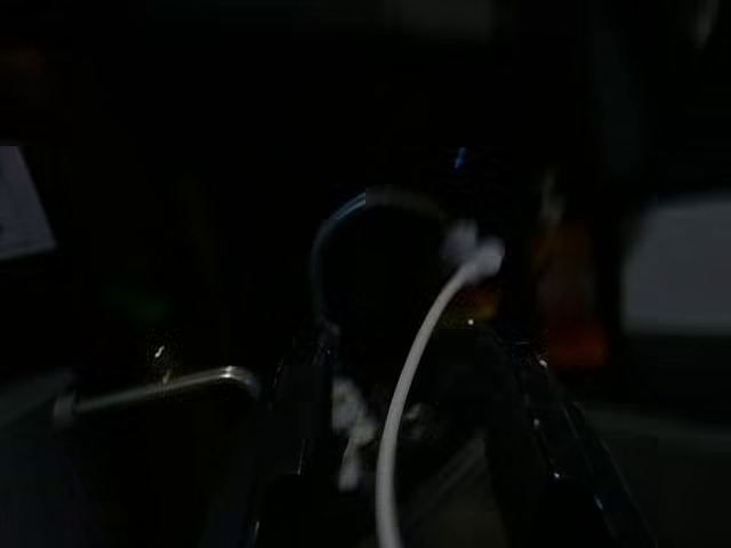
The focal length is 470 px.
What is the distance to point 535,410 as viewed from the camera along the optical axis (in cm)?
7.2

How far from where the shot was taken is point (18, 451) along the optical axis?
0.801 feet

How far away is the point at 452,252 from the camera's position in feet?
1.671

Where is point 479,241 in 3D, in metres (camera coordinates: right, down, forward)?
(0.118, -0.032, 0.506)

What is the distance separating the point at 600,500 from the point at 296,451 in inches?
1.60

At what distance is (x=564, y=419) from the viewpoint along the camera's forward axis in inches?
2.77

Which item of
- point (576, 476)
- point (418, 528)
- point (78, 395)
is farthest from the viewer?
point (418, 528)

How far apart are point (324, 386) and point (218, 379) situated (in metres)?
0.225

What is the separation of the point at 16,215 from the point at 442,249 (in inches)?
15.57

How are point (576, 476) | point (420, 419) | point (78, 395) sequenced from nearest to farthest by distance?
1. point (576, 476)
2. point (78, 395)
3. point (420, 419)

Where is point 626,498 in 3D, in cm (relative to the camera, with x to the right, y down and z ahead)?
(3.4, 3.0, 6.2)

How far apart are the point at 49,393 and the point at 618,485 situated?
29.8 centimetres

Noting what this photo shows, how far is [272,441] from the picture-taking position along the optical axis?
67mm

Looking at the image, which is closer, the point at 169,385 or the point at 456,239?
the point at 169,385

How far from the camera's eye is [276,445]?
66mm

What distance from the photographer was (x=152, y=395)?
27.6 cm

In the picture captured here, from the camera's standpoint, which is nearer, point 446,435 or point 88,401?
point 88,401

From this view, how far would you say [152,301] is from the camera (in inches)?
15.34

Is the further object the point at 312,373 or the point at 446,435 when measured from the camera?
the point at 446,435

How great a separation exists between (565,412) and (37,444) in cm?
28.5

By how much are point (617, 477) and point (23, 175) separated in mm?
435

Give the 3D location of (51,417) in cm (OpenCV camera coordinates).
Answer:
(-17.7, 8.2, 25.9)

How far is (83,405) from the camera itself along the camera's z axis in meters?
0.273
